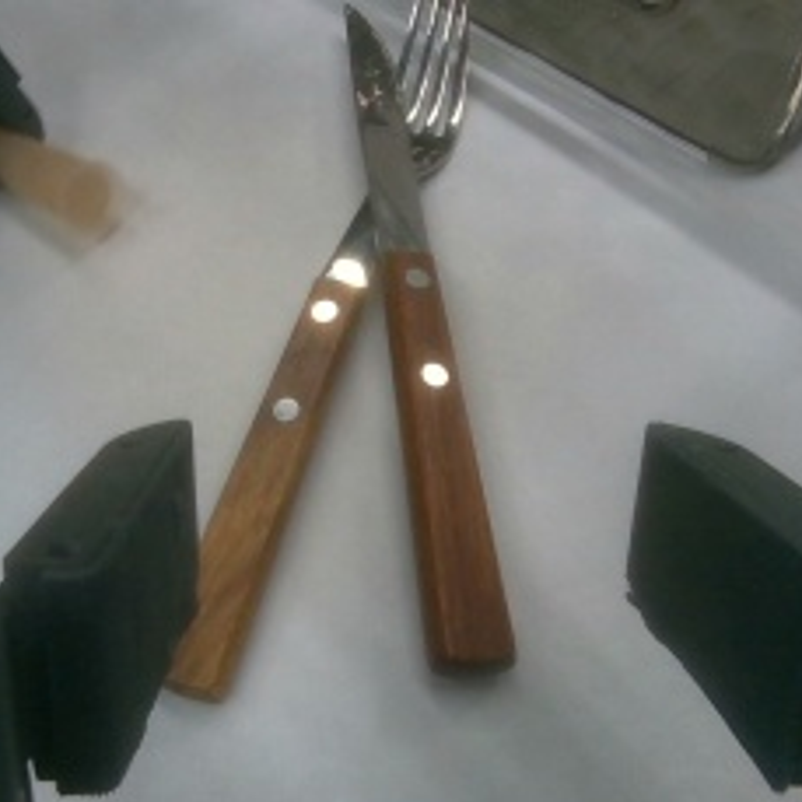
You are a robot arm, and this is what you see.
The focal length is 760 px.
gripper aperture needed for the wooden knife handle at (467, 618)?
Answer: 0.014 meters.
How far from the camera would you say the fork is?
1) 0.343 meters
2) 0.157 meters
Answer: 2
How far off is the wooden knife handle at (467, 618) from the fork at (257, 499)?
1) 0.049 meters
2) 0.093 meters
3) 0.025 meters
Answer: 1
